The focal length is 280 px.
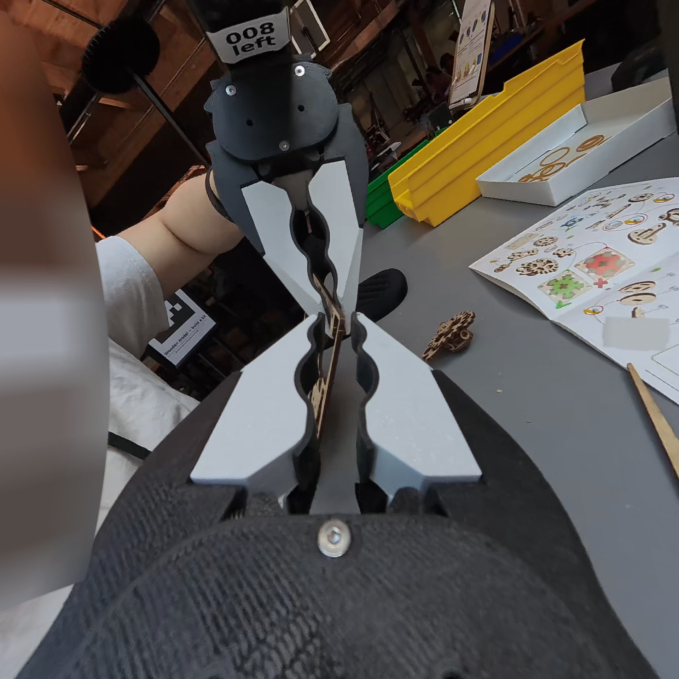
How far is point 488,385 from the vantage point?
0.214 meters

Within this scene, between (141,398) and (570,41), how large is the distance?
4.164 meters

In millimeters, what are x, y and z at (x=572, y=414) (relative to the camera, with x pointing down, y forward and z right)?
(43, 164, 135)

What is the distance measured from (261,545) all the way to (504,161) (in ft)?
1.939

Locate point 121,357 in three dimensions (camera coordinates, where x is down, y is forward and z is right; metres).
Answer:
(0.022, 0.355, -0.271)

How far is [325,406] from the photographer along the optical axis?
0.146 meters

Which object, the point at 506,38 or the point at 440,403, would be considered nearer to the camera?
the point at 440,403

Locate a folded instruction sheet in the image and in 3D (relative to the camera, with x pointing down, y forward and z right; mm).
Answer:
[587, 275], at (-49, 218, 190)

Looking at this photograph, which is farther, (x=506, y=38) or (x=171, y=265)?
(x=506, y=38)

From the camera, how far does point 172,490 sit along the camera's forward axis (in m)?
0.062

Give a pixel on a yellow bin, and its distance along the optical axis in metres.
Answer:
(496, 147), 0.455 metres

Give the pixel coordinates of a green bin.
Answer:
[382, 191]

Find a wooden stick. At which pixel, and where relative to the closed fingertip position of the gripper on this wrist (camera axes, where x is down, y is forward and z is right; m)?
(654, 415), offset (0.050, -0.015, 0.154)

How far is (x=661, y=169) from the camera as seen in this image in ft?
0.873

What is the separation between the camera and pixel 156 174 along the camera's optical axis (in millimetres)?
4591

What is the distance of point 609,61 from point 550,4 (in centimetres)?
186.9

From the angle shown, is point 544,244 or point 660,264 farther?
point 544,244

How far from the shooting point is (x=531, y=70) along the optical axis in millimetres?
498

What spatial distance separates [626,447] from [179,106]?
18.988 ft

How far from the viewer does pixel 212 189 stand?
315 millimetres

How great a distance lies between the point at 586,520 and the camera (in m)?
0.130
